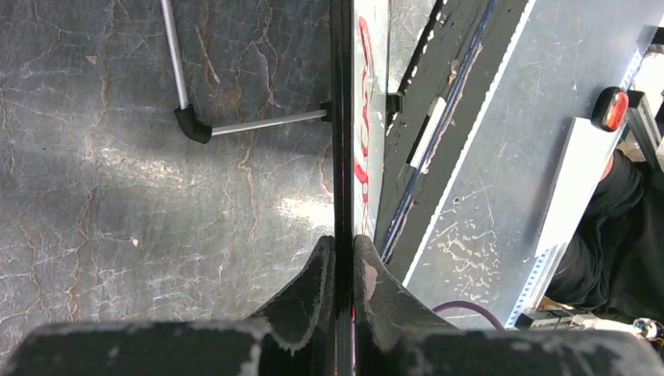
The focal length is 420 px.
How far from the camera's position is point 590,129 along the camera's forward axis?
61.3cm

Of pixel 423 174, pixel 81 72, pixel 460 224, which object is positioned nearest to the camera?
pixel 81 72

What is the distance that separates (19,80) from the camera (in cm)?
19.6

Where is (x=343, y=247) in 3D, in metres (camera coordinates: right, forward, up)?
(0.004, 0.125, -0.018)

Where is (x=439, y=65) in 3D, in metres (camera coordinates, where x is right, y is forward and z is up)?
(0.097, 0.370, 0.110)

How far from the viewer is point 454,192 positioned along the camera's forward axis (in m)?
0.452

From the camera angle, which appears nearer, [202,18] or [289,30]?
[202,18]

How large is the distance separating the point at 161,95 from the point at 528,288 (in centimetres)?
67.1

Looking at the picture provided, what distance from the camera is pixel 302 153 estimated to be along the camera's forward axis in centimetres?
30.8

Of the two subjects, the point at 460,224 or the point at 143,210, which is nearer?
the point at 143,210

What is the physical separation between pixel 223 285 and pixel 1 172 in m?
0.151

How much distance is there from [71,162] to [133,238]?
0.058 meters

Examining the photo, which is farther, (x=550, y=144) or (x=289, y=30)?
(x=550, y=144)

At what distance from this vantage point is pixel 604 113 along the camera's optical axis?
0.594 metres

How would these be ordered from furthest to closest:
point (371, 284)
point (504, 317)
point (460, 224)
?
1. point (504, 317)
2. point (460, 224)
3. point (371, 284)

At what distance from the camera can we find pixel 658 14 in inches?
25.52

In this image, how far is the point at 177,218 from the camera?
0.875 ft

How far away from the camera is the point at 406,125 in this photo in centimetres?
36.9

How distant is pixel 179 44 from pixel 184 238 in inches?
4.74

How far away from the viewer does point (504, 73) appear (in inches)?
17.14

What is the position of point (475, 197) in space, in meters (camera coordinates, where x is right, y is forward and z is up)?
(0.169, 0.483, -0.011)

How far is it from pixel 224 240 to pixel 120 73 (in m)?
0.126

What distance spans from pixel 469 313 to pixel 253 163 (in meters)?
0.434
